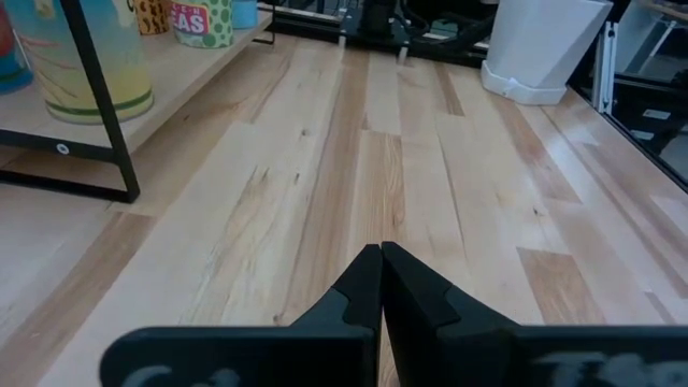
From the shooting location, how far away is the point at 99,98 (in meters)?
0.200

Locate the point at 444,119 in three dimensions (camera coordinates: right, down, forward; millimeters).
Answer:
(120, -95, 431)

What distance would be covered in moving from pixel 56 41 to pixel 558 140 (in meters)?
0.495

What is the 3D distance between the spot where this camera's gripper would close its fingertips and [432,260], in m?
0.150

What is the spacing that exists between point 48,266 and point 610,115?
67.6 centimetres

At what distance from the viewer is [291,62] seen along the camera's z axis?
504 millimetres

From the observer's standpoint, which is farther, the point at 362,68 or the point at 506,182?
the point at 362,68

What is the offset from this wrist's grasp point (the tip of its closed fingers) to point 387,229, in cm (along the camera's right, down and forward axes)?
(2.0, 0.6, 15.7)

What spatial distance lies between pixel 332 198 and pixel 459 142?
0.185 metres

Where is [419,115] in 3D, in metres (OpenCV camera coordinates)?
(0.090, -0.101, 0.432)

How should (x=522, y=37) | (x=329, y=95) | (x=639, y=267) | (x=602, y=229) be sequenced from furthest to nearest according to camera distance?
1. (x=522, y=37)
2. (x=329, y=95)
3. (x=602, y=229)
4. (x=639, y=267)

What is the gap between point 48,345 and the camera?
168mm

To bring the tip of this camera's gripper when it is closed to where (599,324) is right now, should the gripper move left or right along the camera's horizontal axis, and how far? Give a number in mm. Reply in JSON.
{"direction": "right", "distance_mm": 156}

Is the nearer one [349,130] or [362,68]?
[349,130]

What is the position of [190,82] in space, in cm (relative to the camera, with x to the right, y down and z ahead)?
(-14.0, -10.3, 31.0)

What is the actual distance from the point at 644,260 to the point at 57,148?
443 mm

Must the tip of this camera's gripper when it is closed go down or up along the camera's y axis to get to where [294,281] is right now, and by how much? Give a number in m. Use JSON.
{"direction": "down", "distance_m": 0.034}

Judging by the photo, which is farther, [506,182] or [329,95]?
[329,95]

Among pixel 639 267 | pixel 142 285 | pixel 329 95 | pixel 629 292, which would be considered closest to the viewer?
pixel 142 285

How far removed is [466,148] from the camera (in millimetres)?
383

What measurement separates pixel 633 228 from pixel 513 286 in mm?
167

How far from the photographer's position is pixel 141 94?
0.251 m

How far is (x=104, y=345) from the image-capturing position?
6.78 inches

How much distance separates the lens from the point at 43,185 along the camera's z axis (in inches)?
9.74

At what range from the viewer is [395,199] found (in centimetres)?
29.6

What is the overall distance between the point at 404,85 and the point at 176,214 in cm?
36.9

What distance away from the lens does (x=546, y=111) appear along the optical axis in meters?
0.504
